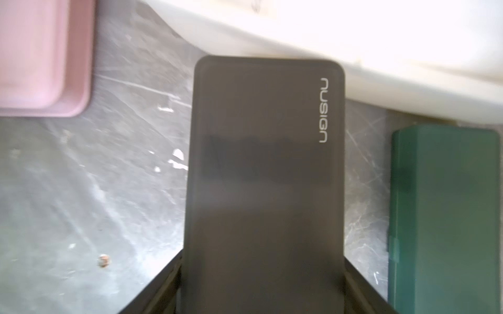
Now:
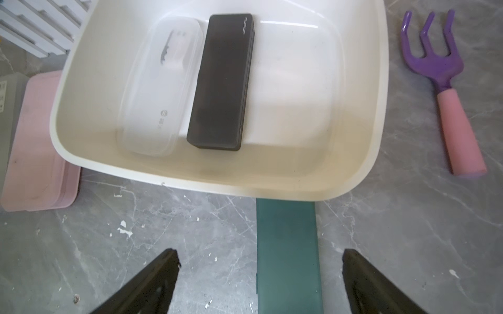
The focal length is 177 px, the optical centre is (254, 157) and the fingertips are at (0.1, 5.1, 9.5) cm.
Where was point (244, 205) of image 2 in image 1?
[370, 145]
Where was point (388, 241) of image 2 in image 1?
out of view
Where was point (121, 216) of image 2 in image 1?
[174, 143]
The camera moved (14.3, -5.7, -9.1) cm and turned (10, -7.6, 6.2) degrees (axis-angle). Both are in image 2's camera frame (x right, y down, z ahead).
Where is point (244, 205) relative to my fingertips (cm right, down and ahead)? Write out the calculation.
Match in image 1: (370, 145)
Lens distortion: small
Corrected for the turn = (370, 145) rotated by (-10, 7.6, -6.2) degrees = (406, 161)
Shift in x = 406 - 244 = 162 px
Pixels from centre = 406 - 254 = 152 px
Depth = (focal length * move right - pixels from centre * move ahead) / shift = (177 * 14.3 - 152 * (-9.1)) / 162 = (2531.1 - (-1383.2)) / 162 = 3914.3 / 162 = 24.2 cm
Right of the camera ≈ -1.5 cm
Down from the camera ≈ 6.0 cm
Offset = (right, down, depth) - fingertips = (-1.5, 6.0, 24.2) - (0.1, 5.1, 9.5) = (-1.6, 0.9, 14.7) cm
Would closing now pinch that exact spot? no
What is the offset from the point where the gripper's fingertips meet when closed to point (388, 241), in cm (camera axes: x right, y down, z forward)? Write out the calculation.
Match in image 1: out of view, so can't triangulate
Estimated depth ≈ 21.3 cm
Right of the camera ≈ 16.1 cm
Down from the camera ≈ 9.4 cm
Offset = (right, down, depth) - fingertips = (16.1, 9.4, 21.3) - (0.1, 5.1, 9.5) = (16.0, 4.3, 11.8) cm
Would closing now pinch that exact spot? no
